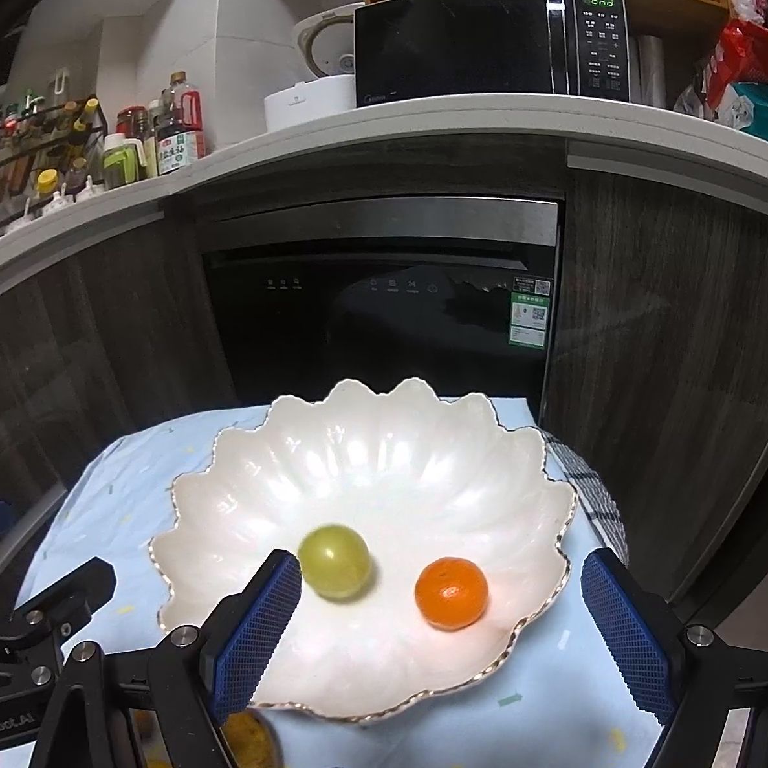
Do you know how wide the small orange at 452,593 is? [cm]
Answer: 4.4 cm
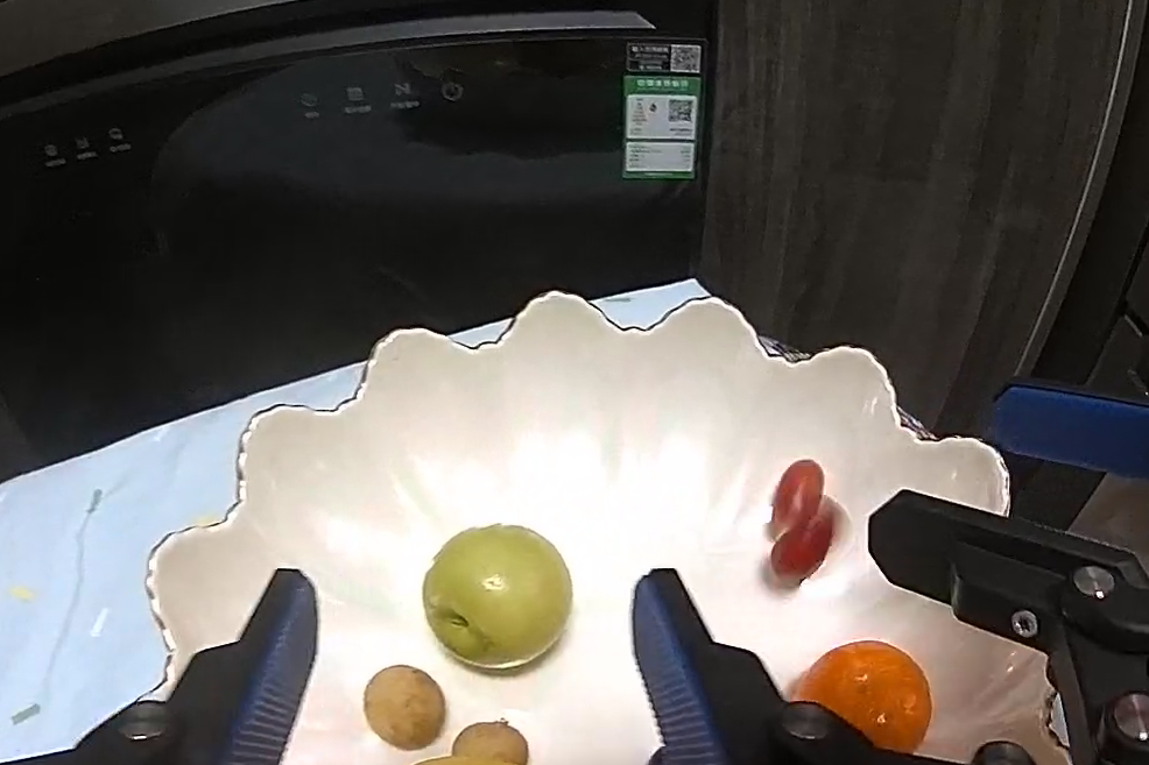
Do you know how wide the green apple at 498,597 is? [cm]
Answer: 4.7 cm
